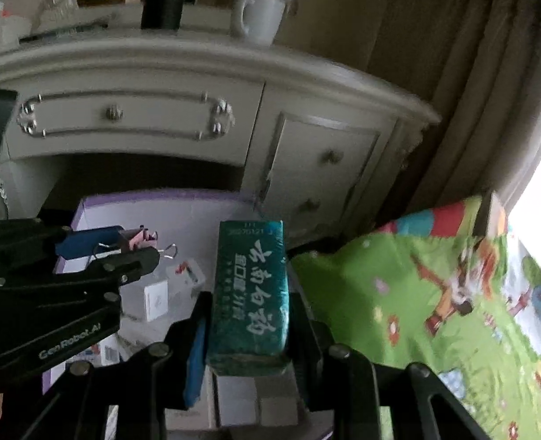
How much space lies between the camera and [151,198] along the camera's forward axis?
0.329 metres

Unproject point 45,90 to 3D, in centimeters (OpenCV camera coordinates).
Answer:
(-34.0, -20.8, 27.6)

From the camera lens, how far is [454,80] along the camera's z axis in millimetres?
413

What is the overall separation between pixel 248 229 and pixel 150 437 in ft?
0.298

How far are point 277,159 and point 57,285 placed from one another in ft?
1.282

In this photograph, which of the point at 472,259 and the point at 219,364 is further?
the point at 472,259

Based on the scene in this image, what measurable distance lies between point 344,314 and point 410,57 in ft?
2.193

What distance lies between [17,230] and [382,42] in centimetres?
92.6

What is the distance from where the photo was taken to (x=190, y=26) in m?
0.579

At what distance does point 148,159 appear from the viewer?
1.605 feet

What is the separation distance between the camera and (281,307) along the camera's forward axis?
98 mm

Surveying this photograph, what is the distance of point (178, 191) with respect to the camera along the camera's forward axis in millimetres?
345

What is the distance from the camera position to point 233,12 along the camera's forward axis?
33.6 centimetres

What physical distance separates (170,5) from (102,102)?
18.3cm

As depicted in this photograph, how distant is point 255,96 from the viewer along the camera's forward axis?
37.5 centimetres

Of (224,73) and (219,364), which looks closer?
(219,364)

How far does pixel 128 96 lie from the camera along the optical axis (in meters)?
0.336

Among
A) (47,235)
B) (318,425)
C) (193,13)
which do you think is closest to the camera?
(47,235)

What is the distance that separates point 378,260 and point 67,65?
1.610 ft

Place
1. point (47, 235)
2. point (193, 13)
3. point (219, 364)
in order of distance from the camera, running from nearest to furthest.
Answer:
1. point (219, 364)
2. point (47, 235)
3. point (193, 13)

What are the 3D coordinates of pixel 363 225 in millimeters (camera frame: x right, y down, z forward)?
(221, 11, 620)

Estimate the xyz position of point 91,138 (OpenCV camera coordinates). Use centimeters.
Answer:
(-28.9, -13.8, 36.1)

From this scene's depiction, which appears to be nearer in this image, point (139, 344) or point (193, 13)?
point (139, 344)
